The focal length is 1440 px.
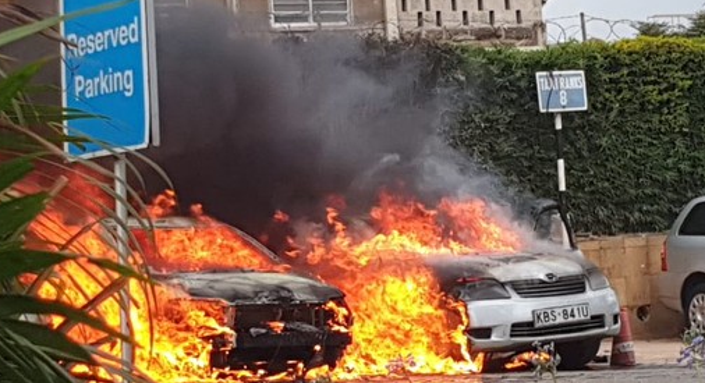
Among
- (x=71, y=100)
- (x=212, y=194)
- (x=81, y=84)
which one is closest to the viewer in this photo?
(x=71, y=100)

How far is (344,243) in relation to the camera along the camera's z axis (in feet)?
42.0

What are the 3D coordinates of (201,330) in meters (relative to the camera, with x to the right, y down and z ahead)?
(-1.06, 0.98, 10.16)

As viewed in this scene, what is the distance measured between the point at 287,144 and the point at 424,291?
13.6 ft

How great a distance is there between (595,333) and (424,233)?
1.88m

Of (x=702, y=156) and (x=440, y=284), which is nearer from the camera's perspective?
(x=440, y=284)

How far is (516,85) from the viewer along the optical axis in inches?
689

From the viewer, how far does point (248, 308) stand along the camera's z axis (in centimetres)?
1030

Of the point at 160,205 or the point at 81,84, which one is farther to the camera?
the point at 160,205

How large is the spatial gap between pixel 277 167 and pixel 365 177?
1.13 m

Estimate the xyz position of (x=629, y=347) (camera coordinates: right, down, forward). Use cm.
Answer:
(239, 135, 1257)

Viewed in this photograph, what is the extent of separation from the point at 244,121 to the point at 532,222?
11.4ft

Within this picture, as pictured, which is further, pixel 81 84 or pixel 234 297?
pixel 234 297

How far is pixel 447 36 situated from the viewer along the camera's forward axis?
70.5 ft

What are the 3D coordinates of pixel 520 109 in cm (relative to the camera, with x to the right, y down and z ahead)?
(204, -100, 1756)

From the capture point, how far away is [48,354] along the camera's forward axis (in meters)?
1.68

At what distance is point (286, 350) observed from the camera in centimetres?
1045

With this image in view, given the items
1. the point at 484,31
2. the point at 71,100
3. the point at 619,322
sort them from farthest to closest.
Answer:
the point at 484,31
the point at 619,322
the point at 71,100

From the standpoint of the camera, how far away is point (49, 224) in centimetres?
211

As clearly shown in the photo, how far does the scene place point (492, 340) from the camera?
1132 centimetres

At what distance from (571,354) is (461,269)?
1323 mm

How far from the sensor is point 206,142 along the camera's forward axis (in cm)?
1519

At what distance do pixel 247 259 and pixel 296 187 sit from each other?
3.44 metres
